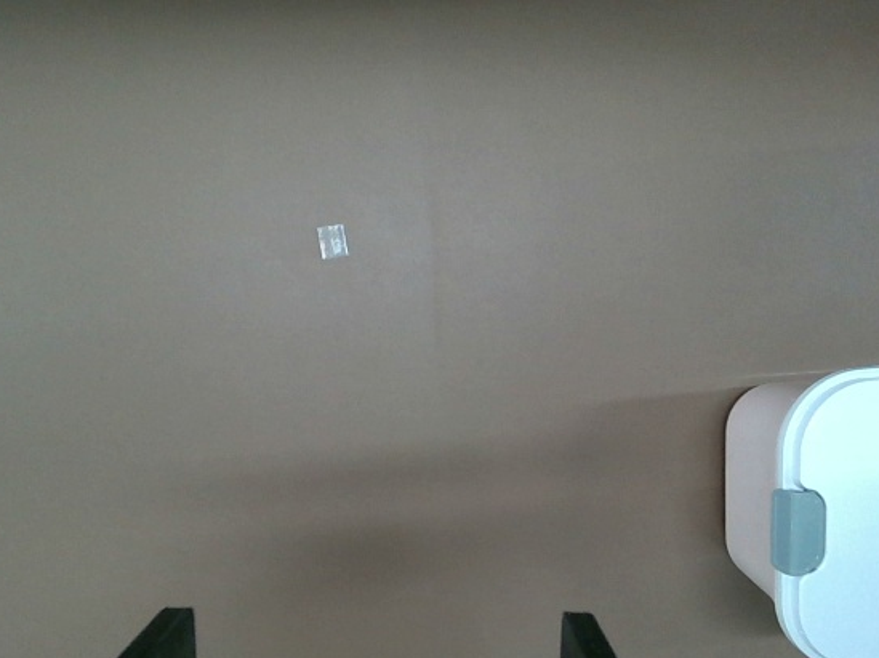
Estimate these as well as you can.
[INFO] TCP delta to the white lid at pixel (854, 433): Right: 33cm, up: 1cm and forward: 29cm
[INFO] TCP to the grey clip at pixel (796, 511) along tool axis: 29cm
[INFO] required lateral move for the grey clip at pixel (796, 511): Right
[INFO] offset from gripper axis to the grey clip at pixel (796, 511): Right: 29cm and down: 5cm
